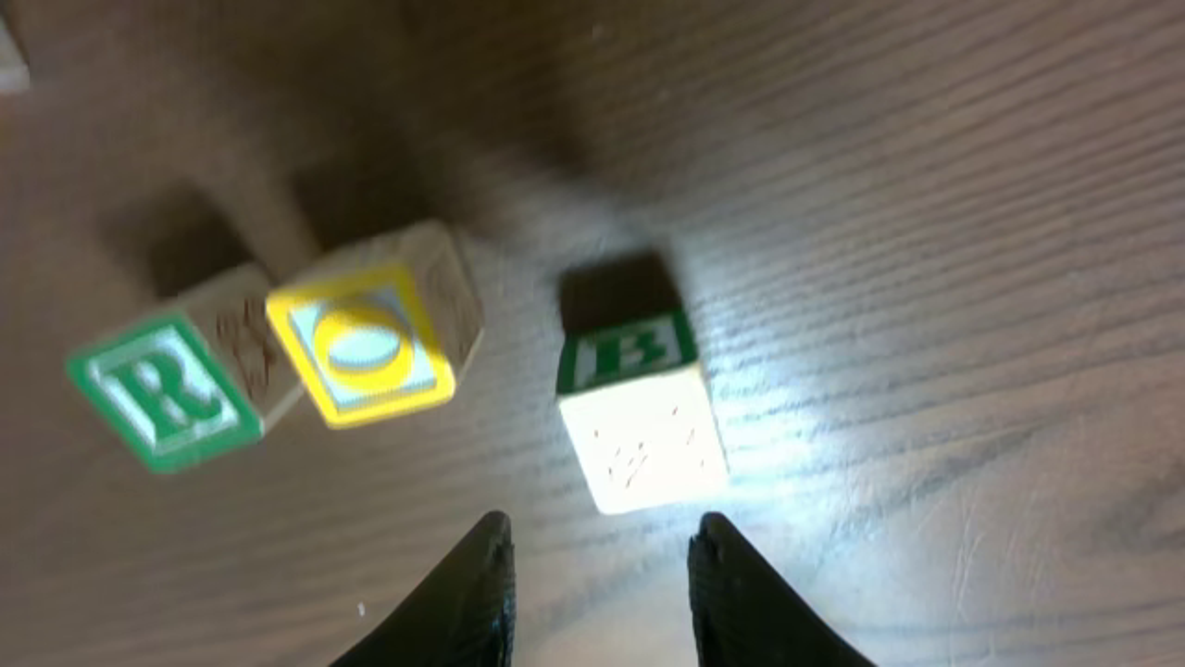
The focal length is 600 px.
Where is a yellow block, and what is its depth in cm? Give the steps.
Location: (352, 325)
Endpoints: (330, 277), (392, 416)
Size in the image = √((392 − 330)² + (416 − 277)²) = 152 px
True size ≈ 3.0 cm
Depth = focal length × true size ÷ size in the image = 600 × 3.0 ÷ 152 = 11.8 cm
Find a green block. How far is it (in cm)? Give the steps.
Location: (632, 351)
Endpoints: (559, 369), (692, 335)
Size in the image = √((692 − 559)² + (369 − 335)²) = 137 px
True size ≈ 3.0 cm
Depth = focal length × true size ÷ size in the image = 600 × 3.0 ÷ 137 = 13.1 cm
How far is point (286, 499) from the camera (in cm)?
16.9
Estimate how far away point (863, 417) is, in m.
0.155
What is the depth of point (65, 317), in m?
0.146
